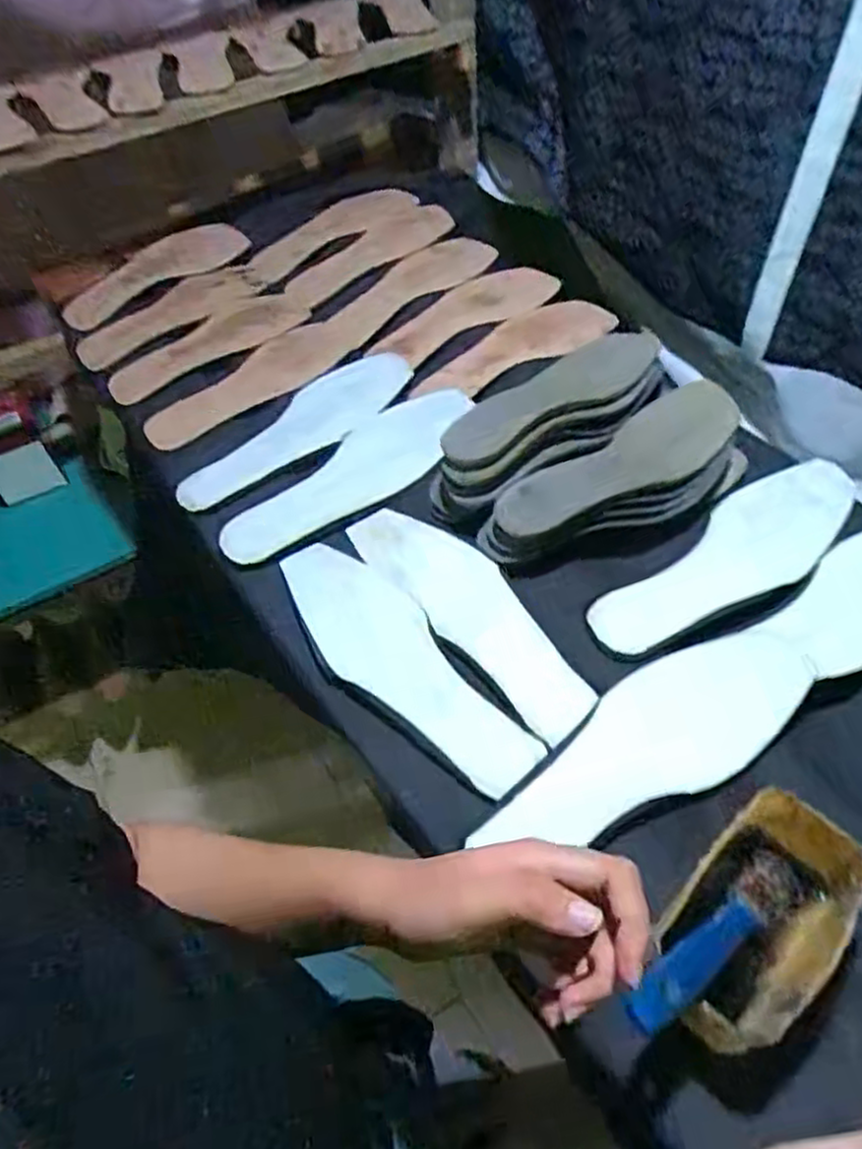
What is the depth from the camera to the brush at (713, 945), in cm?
38.2
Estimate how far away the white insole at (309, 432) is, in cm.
71.5
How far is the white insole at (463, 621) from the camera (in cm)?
56.9
